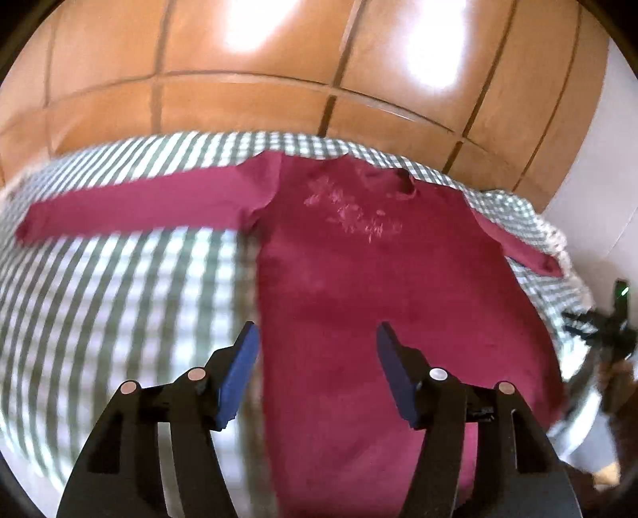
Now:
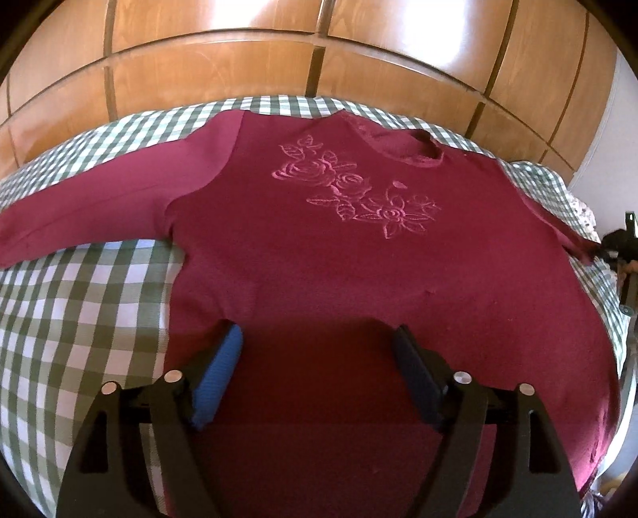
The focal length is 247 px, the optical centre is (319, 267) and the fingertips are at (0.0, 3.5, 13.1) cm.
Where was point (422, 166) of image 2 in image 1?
[399, 199]
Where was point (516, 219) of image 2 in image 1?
[473, 239]
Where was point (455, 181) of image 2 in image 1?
[424, 210]
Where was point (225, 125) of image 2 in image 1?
[270, 164]
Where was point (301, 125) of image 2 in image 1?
[317, 166]
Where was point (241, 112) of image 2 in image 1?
[279, 154]
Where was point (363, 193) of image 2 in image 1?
[358, 217]
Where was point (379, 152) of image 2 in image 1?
[369, 189]
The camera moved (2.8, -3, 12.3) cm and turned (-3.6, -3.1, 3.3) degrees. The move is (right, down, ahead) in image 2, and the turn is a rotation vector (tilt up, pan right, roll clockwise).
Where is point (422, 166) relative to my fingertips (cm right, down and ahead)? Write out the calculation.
Match in image 1: (399, 199)
Lens distortion: too large to triangulate
Estimated depth ≈ 22.2 cm
Right of the camera ≈ 10.5 cm
Down from the camera ≈ -10.3 cm
Offset = (right, down, depth) - fingertips = (10.5, -10.3, 22.2) - (0.0, 3.5, 13.1) = (10.5, -13.8, 9.1) cm
Would closing now pinch that exact spot? no
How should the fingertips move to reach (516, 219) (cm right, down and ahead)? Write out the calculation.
Match in image 1: (473, 239)
Lens distortion: too large to triangulate
Estimated depth ≈ 20.7 cm
Right of the camera ≈ 22.0 cm
Down from the camera ≈ -5.3 cm
Offset = (right, down, depth) - fingertips = (22.0, -5.3, 20.7) - (0.0, 3.5, 13.1) = (22.0, -8.8, 7.6) cm
Would closing now pinch that exact spot? no
